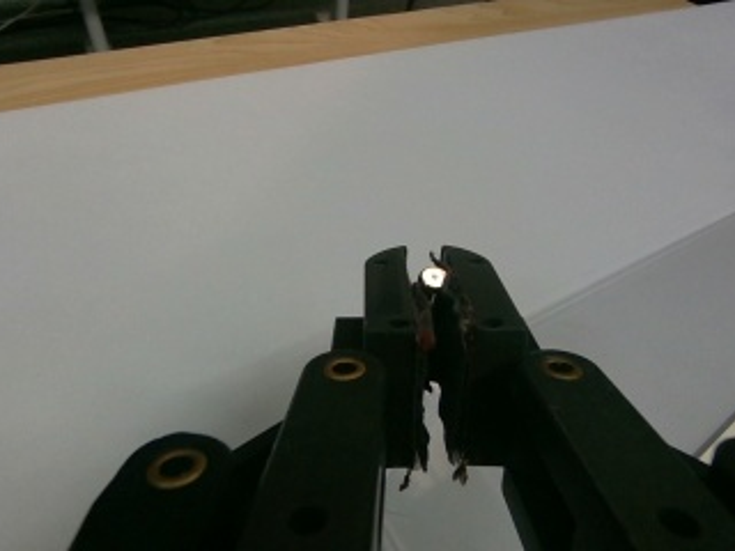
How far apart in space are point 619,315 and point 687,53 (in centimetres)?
29.1

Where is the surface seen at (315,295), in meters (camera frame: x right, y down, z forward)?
(-0.018, 0.007, 0.172)

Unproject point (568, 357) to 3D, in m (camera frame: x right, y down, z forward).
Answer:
(0.031, 0.012, 0.075)

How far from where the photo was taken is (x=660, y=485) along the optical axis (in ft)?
0.169

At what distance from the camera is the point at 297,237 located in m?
0.190

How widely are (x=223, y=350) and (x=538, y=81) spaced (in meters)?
0.250

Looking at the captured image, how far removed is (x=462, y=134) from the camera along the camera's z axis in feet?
0.820

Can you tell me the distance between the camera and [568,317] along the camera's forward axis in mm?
175

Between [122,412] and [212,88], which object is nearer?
[122,412]

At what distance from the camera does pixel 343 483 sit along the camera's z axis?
5.3cm

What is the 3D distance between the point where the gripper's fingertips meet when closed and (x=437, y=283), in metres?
0.018

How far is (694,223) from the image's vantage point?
22.0 cm

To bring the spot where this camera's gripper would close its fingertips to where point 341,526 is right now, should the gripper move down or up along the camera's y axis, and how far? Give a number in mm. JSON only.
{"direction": "down", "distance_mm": 18}

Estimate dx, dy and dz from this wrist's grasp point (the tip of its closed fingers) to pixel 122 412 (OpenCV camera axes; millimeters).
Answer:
(-80, 31, 25)

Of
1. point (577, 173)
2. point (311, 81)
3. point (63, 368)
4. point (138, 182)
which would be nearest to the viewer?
point (63, 368)

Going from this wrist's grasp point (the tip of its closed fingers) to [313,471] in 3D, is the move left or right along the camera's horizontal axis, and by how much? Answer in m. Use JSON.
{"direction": "left", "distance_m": 0.018}

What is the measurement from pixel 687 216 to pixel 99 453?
24.6cm

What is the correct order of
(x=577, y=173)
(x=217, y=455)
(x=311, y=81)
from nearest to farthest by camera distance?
(x=217, y=455) → (x=577, y=173) → (x=311, y=81)

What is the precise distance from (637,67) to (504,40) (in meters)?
0.091

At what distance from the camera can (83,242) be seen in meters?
0.177

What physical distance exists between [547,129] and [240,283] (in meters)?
0.184

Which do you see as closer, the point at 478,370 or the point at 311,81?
the point at 478,370

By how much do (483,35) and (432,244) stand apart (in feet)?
0.876

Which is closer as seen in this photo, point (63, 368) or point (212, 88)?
point (63, 368)

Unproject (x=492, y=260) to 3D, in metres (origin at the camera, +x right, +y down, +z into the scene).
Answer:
(0.048, -0.006, 0.191)

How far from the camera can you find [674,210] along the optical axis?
0.740 ft

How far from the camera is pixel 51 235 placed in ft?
0.583
